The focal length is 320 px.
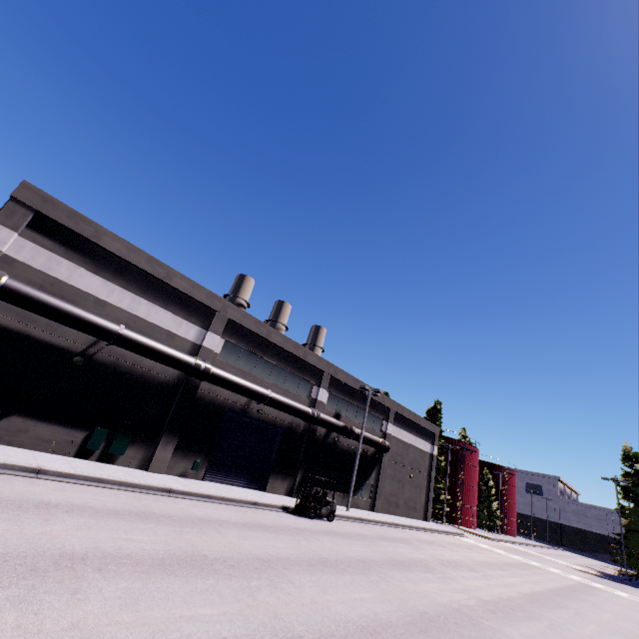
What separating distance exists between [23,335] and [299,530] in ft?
50.4

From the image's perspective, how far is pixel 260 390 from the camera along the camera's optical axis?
70.3 ft

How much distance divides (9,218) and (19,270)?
234cm

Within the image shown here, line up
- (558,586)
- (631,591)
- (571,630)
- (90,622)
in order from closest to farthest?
(90,622), (571,630), (558,586), (631,591)

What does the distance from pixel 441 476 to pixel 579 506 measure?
2267 inches

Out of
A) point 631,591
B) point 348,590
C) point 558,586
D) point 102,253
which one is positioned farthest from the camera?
point 631,591

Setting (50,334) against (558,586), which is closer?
(50,334)

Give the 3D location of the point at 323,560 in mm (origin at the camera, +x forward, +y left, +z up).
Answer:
(10984, -154, -8290)

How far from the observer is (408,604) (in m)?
9.03

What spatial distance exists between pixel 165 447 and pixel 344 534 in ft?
35.7

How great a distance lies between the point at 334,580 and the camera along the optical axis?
9.29m

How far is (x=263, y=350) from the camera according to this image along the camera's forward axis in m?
23.8

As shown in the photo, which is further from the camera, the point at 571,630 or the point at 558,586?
the point at 558,586

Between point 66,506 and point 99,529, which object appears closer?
point 99,529

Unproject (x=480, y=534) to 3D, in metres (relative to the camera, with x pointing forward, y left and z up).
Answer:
(40.69, -20.53, -27.40)

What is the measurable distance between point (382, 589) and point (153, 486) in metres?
10.2

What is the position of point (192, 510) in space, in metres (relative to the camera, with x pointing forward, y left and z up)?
(12.76, 5.08, -7.63)

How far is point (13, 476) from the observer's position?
10.6m

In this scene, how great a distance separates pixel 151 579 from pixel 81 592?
1395 millimetres

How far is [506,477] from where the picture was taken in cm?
6525

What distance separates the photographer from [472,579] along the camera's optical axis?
47.9ft

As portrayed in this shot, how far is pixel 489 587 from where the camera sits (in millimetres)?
13953

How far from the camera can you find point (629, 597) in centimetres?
2334
